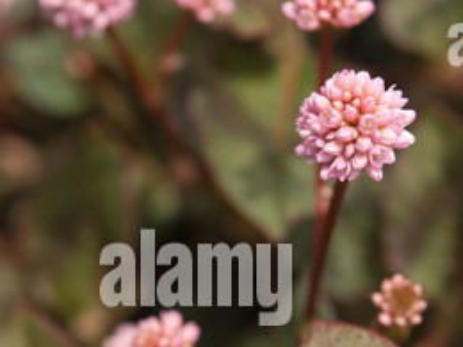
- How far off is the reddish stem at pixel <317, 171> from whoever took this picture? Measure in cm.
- ~11.7 cm.
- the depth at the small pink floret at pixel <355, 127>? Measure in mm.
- ~102 mm.
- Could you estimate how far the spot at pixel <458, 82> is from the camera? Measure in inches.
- ~5.7 in.
